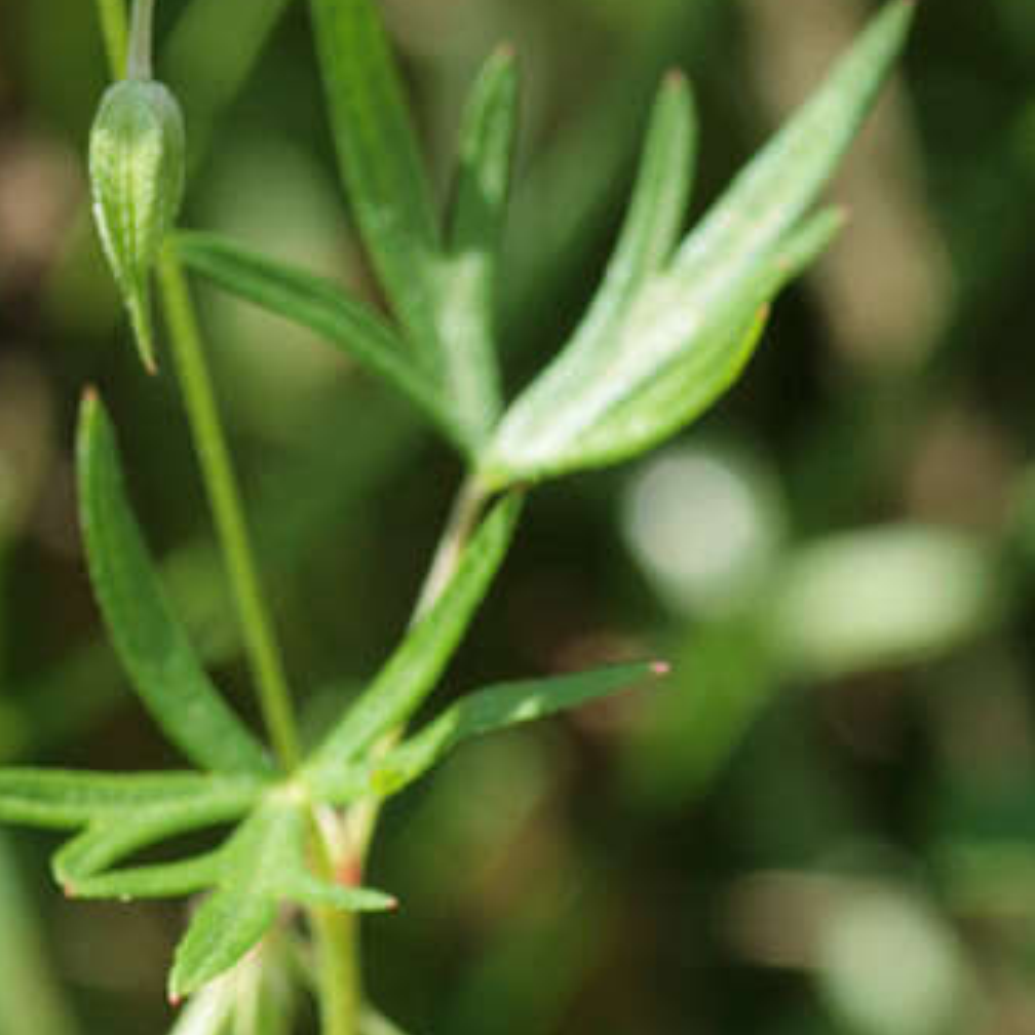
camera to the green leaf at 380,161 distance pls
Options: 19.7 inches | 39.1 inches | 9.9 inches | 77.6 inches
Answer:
9.9 inches
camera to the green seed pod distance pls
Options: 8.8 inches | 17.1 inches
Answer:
8.8 inches
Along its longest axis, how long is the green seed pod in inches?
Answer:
0.5 inches
